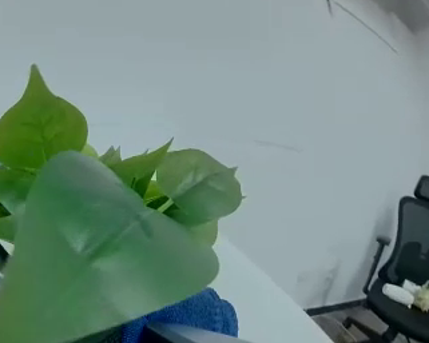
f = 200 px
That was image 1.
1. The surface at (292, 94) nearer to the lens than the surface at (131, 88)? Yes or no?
no
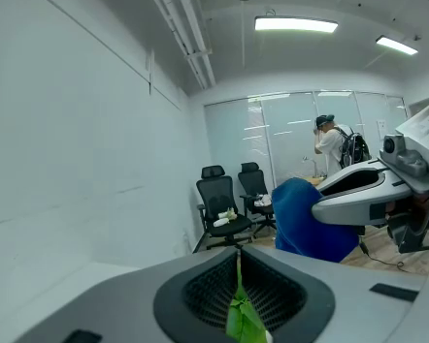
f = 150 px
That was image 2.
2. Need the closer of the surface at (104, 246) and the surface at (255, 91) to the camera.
the surface at (104, 246)
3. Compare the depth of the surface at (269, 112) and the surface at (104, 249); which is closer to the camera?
the surface at (104, 249)
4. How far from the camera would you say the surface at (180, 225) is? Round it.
approximately 163 centimetres
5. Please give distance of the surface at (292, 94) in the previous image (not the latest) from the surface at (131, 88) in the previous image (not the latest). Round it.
approximately 76 centimetres
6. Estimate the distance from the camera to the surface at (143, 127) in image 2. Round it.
approximately 124 centimetres
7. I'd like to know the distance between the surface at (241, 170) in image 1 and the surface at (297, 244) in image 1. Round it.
approximately 57 centimetres
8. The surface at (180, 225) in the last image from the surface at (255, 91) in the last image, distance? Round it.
approximately 244 centimetres
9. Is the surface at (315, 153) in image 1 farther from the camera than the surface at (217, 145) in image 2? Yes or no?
no
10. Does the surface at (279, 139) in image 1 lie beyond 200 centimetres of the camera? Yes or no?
no
